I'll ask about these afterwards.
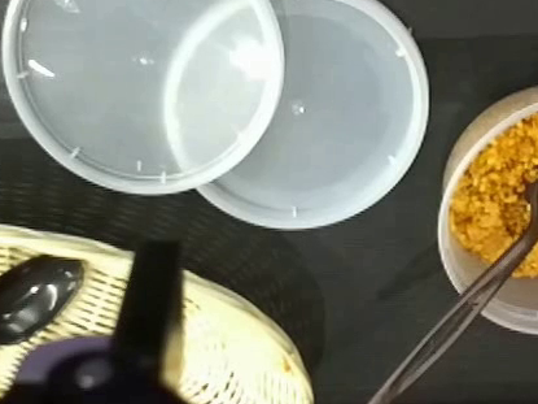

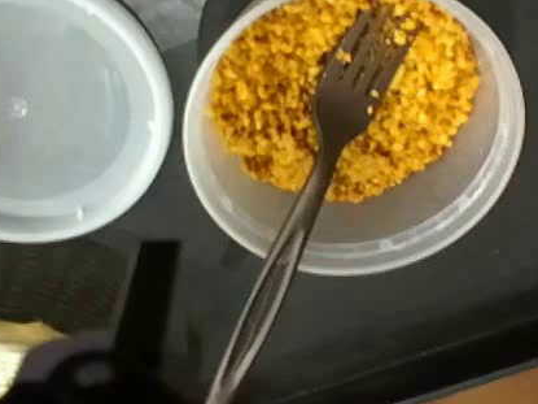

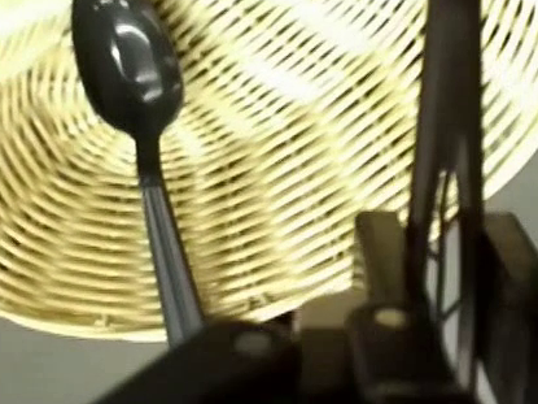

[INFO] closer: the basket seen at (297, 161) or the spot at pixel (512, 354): spot at pixel (512, 354)
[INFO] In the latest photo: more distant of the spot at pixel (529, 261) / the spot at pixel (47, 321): spot at pixel (47, 321)
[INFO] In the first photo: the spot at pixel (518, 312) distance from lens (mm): 442
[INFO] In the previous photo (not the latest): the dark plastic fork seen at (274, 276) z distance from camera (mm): 357
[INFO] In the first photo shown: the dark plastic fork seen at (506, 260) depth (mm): 426
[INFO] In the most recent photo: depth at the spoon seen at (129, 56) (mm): 306
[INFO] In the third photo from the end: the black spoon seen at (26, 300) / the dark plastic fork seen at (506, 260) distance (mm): 222
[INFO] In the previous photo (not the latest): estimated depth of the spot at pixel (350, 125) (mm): 353
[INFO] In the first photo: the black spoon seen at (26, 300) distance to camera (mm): 448
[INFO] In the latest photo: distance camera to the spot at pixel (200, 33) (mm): 317
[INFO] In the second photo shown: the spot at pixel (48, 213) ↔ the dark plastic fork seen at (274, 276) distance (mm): 103
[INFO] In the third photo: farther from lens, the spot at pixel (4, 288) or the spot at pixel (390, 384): spot at pixel (4, 288)
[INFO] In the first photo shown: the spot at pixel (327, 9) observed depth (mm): 405
